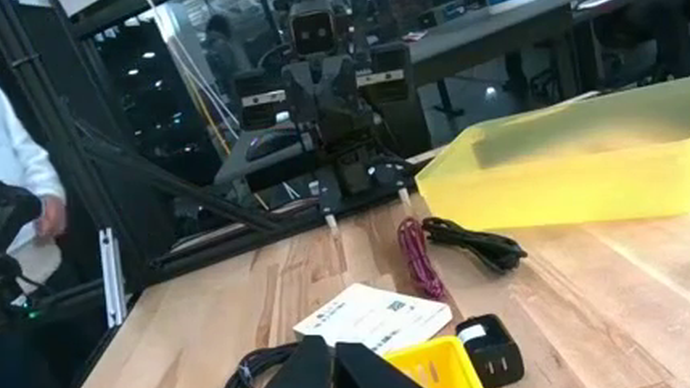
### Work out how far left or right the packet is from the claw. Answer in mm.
69 mm to the right

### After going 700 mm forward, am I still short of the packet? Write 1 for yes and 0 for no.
0

